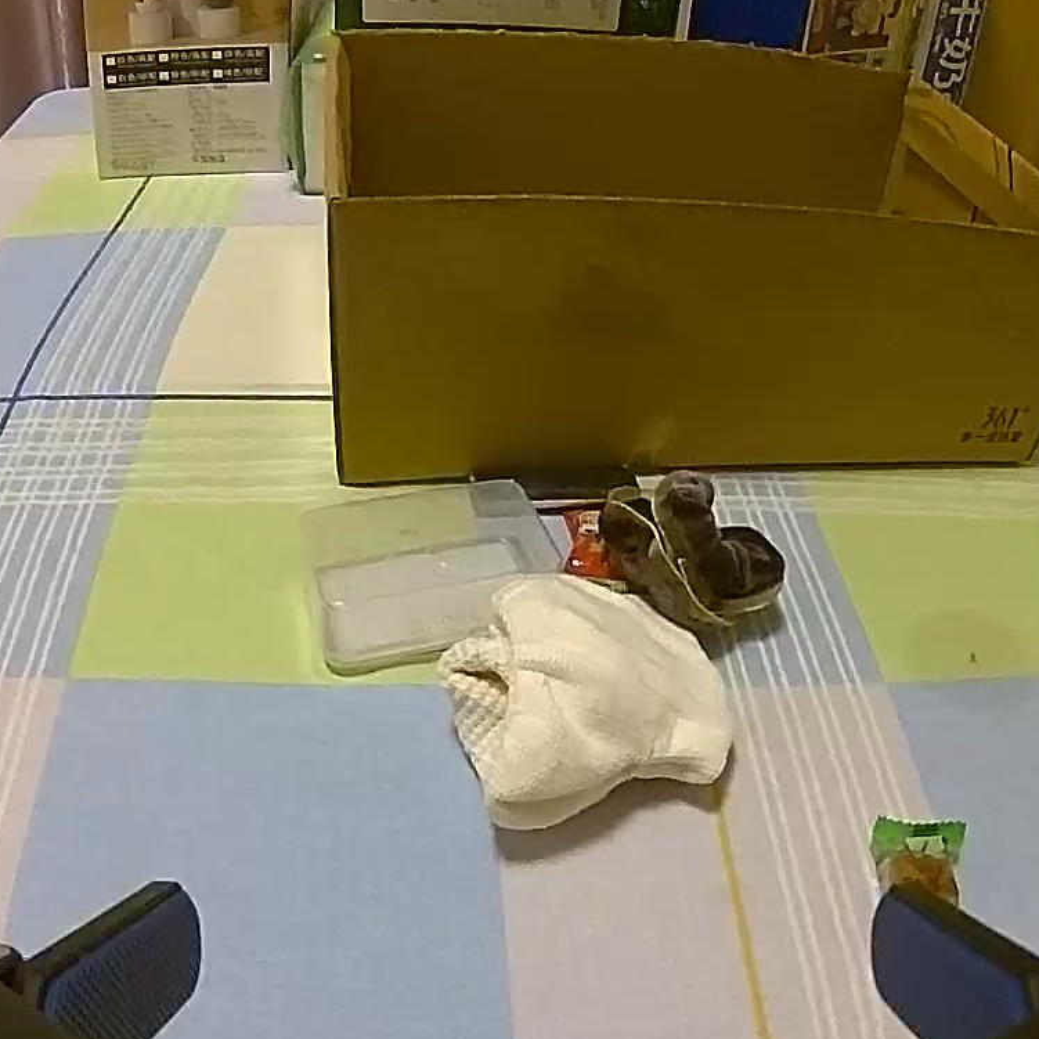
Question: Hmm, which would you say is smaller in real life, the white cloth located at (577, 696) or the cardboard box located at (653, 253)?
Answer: white cloth

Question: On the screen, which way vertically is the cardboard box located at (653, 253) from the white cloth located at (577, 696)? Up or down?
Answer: up

